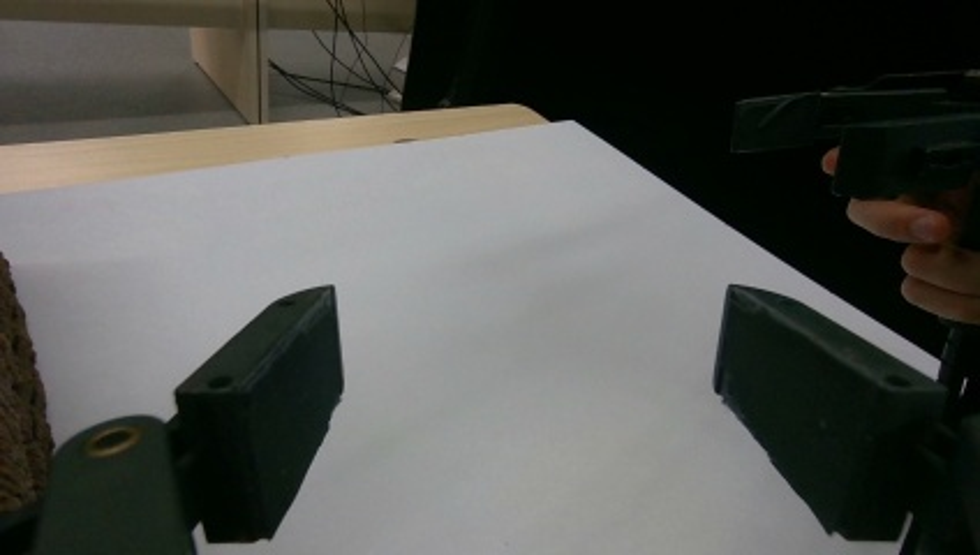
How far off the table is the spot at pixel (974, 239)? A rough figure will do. Approximately 7 inches
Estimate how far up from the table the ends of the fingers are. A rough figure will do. Approximately 7 inches
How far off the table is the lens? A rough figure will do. Approximately 10 inches
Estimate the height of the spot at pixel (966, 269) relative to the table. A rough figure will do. Approximately 7 inches
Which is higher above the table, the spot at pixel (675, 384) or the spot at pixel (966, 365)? The spot at pixel (966, 365)
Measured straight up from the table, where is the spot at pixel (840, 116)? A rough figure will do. Approximately 8 inches
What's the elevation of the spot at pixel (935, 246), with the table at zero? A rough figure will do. Approximately 7 inches
